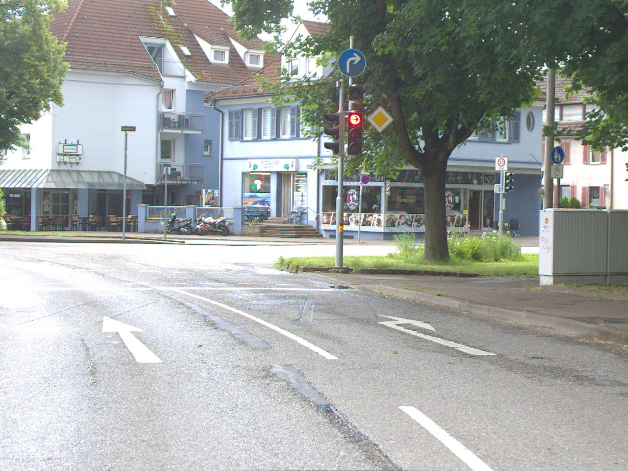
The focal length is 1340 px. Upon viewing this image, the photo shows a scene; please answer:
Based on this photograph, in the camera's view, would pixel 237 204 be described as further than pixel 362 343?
Yes

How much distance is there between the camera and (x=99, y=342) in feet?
47.0

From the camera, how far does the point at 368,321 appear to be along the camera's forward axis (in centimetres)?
1698

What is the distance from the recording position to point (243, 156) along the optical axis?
237 ft

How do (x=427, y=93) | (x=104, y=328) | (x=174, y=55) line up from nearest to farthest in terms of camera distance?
(x=104, y=328) < (x=427, y=93) < (x=174, y=55)

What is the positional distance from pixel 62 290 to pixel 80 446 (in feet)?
43.4

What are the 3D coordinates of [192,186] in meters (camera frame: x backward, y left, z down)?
(-78.20, 7.07, -2.83)

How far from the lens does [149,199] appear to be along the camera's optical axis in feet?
250

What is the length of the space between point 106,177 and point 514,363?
6316 cm

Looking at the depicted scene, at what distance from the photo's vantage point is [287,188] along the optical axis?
6940 cm

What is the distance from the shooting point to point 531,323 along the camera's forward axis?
54.7 ft

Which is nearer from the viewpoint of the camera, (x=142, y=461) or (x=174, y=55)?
(x=142, y=461)

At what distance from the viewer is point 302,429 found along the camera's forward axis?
902 centimetres

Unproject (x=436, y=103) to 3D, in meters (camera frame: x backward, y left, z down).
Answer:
(-30.42, -2.78, -2.96)

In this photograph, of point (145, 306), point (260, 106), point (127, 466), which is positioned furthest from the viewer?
point (260, 106)

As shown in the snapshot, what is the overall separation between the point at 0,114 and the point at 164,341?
1571 inches

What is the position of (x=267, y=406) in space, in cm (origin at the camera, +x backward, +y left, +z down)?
(-1012, 35, 128)

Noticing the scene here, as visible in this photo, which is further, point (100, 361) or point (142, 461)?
point (100, 361)

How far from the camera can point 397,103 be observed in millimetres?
32920

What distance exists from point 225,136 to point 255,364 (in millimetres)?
67465

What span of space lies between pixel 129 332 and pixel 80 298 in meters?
4.88

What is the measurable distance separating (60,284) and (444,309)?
281 inches

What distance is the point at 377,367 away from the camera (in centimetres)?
1223
